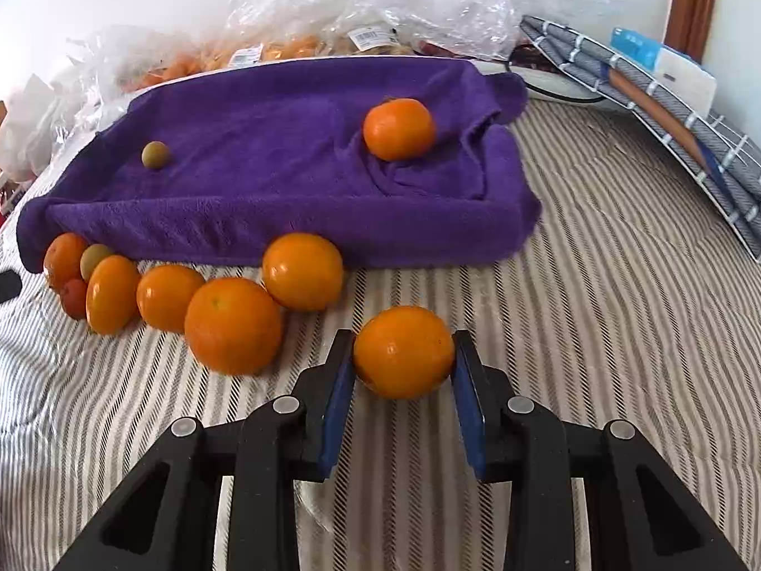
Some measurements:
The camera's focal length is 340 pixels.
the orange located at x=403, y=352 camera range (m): 0.10
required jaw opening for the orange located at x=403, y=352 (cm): 3
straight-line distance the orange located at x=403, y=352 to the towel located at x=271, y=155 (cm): 18
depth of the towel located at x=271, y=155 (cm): 22
